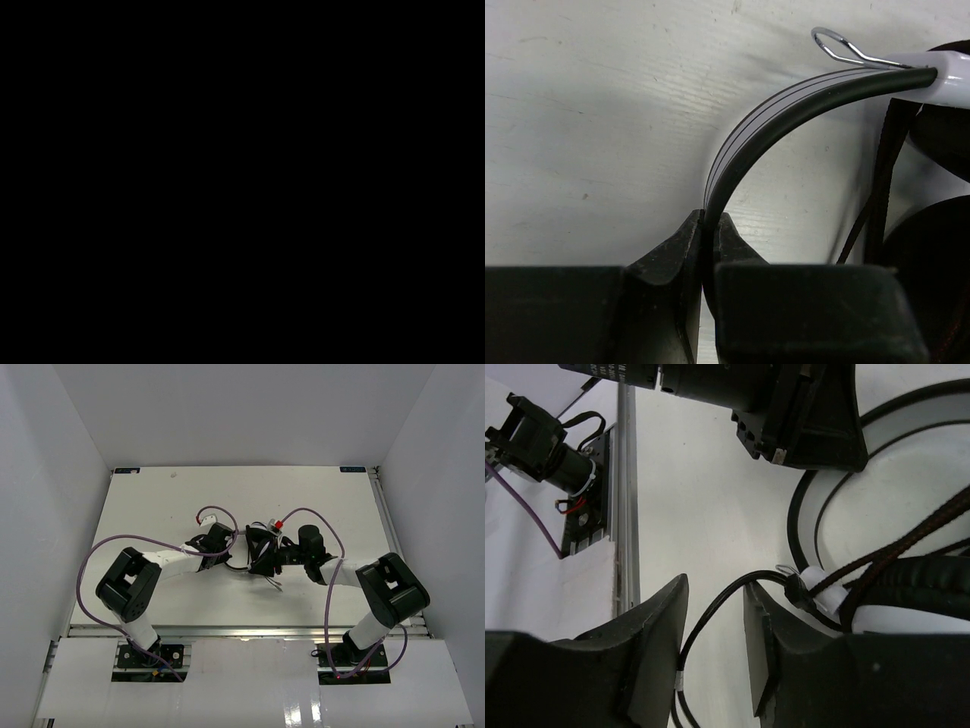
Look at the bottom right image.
1. The headband seen at (909, 417) or the spot at pixel (507, 666), which one's closer?
spot at pixel (507, 666)
2. Estimate the distance that separates the headband seen at (909, 417) and the spot at pixel (582, 599). Report lengths in centimetres. Just the number.
38.6
3. I'd like the distance from the camera to the spot at pixel (715, 492). Report lengths in centimetres. Just the number.
31.9
4. For my depth test, please say which of the spot at pixel (920, 396) and the spot at pixel (733, 560) is the farther object.
spot at pixel (733, 560)
5. What's the distance from my viewpoint to the spot at pixel (748, 574) in centimetres? Just the number.
23.7
